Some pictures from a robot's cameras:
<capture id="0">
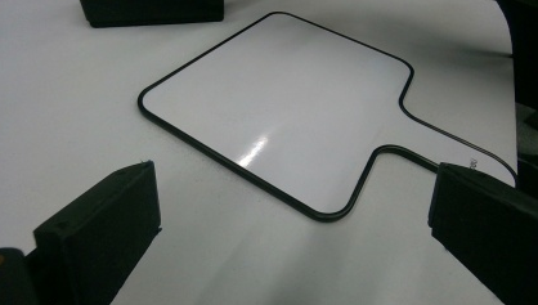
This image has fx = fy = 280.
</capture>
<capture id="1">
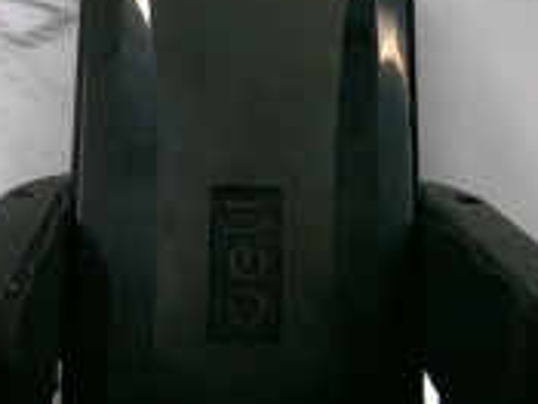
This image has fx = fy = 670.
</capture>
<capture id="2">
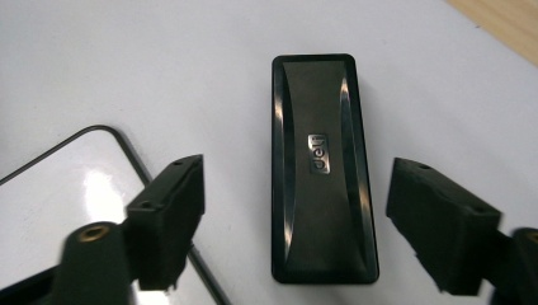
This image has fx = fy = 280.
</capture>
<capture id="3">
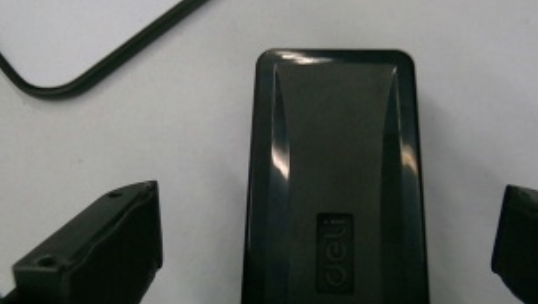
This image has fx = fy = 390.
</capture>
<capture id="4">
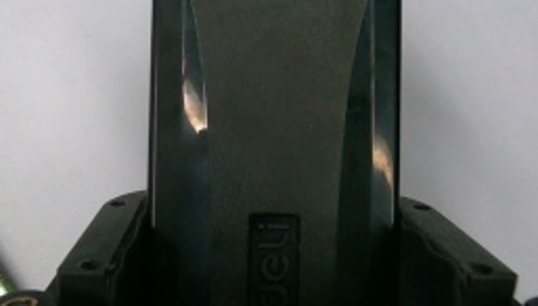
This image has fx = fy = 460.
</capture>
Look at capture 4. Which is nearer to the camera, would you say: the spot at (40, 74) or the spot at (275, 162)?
Closer: the spot at (275, 162)

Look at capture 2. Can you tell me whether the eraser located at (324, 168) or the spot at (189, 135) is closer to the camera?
The closer one is the eraser located at (324, 168).

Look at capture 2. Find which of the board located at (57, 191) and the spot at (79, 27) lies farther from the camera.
the spot at (79, 27)

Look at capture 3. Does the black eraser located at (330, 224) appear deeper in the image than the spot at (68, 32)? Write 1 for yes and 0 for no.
0

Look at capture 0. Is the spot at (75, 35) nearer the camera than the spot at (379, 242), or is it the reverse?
I'd say the spot at (379, 242).

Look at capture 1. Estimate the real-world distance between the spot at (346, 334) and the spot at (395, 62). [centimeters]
They're about 3.3 cm apart.

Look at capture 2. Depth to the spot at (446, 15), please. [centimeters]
The camera is 19.4 cm from the spot at (446, 15).

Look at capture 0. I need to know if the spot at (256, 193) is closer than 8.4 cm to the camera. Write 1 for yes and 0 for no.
0

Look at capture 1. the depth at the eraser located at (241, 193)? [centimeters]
7.9 cm, roughly.

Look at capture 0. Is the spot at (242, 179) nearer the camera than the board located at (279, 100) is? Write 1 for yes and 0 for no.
1

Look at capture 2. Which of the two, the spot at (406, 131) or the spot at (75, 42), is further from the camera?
The spot at (75, 42) is farther.

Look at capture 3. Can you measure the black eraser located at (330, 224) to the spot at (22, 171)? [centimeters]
Looks like 11.5 cm.

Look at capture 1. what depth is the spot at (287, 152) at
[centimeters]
Approximately 8.0 cm.

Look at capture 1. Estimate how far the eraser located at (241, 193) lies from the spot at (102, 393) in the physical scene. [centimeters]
Looks like 2.8 cm.

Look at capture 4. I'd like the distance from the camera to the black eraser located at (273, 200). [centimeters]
7.6 cm or so.

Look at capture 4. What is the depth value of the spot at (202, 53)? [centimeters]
7.7 cm or so.

